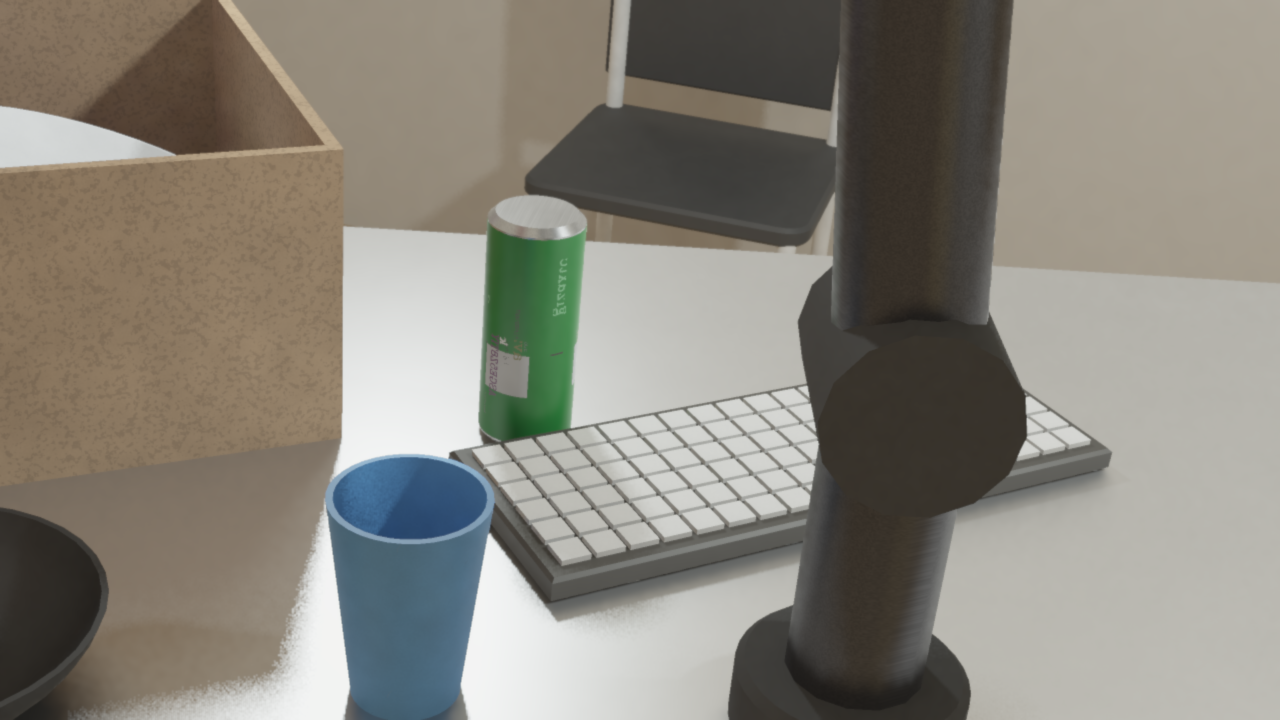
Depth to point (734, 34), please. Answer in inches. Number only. 105.9
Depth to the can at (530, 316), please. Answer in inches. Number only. 34.8
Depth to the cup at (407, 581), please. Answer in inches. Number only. 26.4
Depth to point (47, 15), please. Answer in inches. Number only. 40.8
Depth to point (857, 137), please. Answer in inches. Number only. 23.3
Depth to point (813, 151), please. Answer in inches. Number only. 105.6
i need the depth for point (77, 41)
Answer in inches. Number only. 41.4
